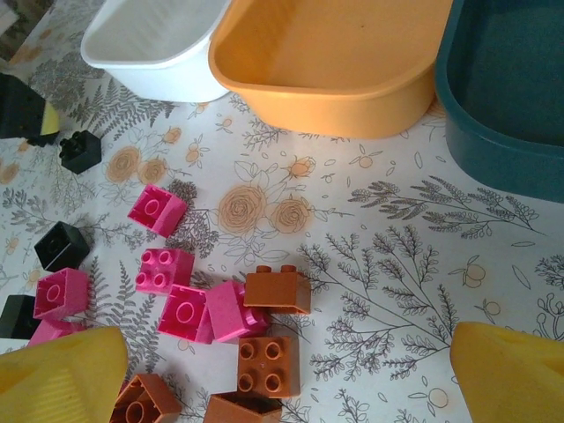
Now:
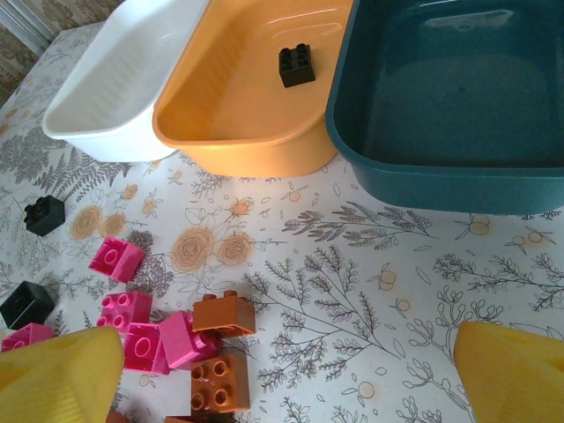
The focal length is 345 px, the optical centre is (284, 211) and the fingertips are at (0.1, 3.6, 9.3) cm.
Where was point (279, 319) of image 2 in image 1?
[339, 301]
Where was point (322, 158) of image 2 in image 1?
[404, 121]
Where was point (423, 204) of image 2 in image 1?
[530, 191]
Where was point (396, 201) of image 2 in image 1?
[495, 183]
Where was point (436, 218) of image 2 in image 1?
[544, 210]
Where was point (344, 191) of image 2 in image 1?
[427, 163]
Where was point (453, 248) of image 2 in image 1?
[562, 250]
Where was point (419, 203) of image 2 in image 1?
[525, 189]
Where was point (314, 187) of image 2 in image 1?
[390, 154]
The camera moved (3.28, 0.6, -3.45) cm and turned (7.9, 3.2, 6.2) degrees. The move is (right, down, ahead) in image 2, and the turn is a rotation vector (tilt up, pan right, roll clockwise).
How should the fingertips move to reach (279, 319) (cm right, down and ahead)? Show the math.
In image 1: (339, 301)
Lens distortion: small
Corrected for the turn = (339, 301) rotated by (-7.9, -3.2, -6.2) degrees = (334, 347)
Disparity in x = 334 - 279 = 55 px
Pixels from centre = 334 - 284 = 50 px
Depth = (focal length × move right - pixels from centre × move ahead) / disparity = (345 × 3.28 - 50 × (-3.45)) / 55 = (1131.6 - (-172.5)) / 55 = 1304.1 / 55 = 23.7 cm
Right of the camera = (x - centre x) × depth / focal length = (279 - 284) × 23.7 / 345 = -0.3 cm
Down from the camera = (y - centre y) × depth / focal length = (319 - 211) × 23.7 / 345 = 7.4 cm
Offset = (right, down, depth) - fingertips = (-0.3, 7.4, 23.7) - (0.1, 3.6, 9.3) = (-0.4, 3.8, 14.4) cm
Would closing now pinch that exact spot? no
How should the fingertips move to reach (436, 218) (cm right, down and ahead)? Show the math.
In image 1: (544, 210)
Lens distortion: small
Corrected for the turn = (544, 210) rotated by (-7.9, -3.2, -6.2) degrees = (517, 231)
Disparity in x = 517 - 436 = 81 px
Pixels from centre = 517 - 284 = 233 px
Depth = (focal length × move right - pixels from centre × move ahead) / disparity = (345 × 3.28 - 233 × (-3.45)) / 81 = (1131.6 - (-803.85)) / 81 = 1935.45 / 81 = 23.9 cm
Right of the camera = (x - centre x) × depth / focal length = (436 - 284) × 23.9 / 345 = 10.5 cm
Down from the camera = (y - centre y) × depth / focal length = (218 - 211) × 23.9 / 345 = 0.5 cm
Offset = (right, down, depth) - fingertips = (10.5, 0.5, 23.9) - (0.1, 3.6, 9.3) = (10.4, -3.1, 14.6) cm
Would closing now pinch that exact spot? no
